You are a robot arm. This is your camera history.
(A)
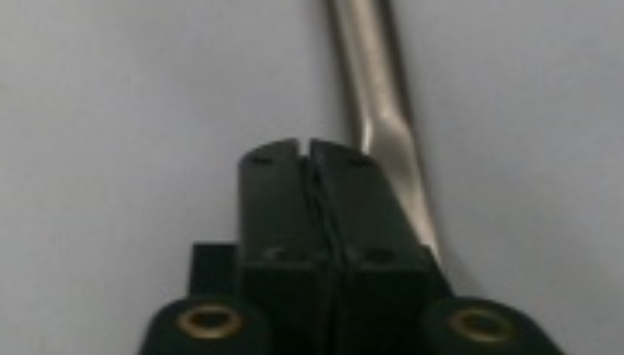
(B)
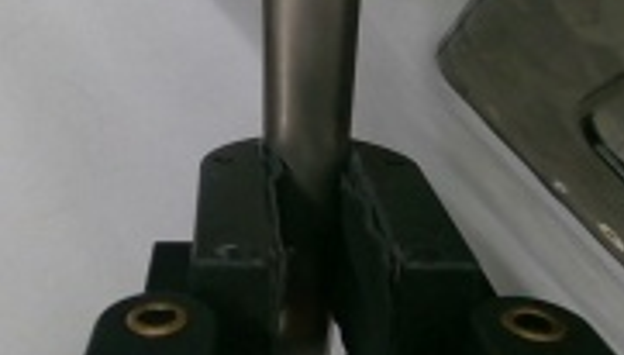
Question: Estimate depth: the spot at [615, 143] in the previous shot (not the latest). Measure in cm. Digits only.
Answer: 12.5

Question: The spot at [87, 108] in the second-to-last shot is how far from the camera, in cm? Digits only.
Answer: 11.5

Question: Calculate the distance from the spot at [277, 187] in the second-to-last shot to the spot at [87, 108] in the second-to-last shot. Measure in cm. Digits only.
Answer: 4.3

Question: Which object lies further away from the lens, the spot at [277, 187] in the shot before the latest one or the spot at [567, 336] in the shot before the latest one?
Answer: spot at [567, 336] in the shot before the latest one

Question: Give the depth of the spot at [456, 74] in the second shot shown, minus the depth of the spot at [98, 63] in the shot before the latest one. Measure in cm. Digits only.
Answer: 7.5

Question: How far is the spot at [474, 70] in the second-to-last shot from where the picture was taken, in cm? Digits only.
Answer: 12.5

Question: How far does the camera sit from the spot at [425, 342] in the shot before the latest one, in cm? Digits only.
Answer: 7.0

